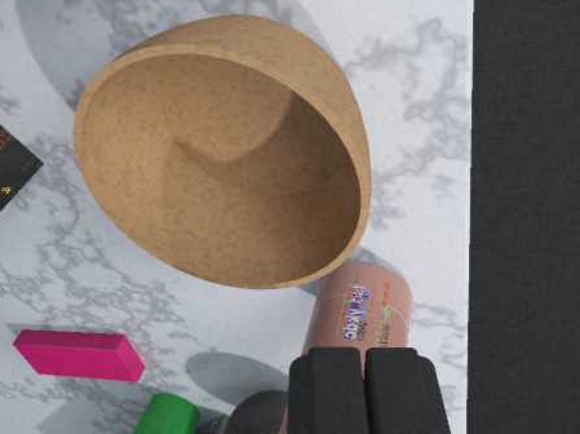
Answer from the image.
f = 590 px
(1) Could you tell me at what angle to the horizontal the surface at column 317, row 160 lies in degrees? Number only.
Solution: 0
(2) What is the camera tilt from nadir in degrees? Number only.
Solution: 45
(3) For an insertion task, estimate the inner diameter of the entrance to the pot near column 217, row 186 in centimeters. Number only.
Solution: 11.6
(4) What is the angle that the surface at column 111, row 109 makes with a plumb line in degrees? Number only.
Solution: 12
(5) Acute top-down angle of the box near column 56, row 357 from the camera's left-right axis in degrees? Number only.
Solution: 14
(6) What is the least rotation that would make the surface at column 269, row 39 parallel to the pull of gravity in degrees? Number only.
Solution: 12
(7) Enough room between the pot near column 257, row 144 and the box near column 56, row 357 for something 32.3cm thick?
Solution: No
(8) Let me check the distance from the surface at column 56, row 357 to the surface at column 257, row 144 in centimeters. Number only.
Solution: 27.5
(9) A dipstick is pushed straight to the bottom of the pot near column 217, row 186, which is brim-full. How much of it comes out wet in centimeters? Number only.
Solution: 5.1
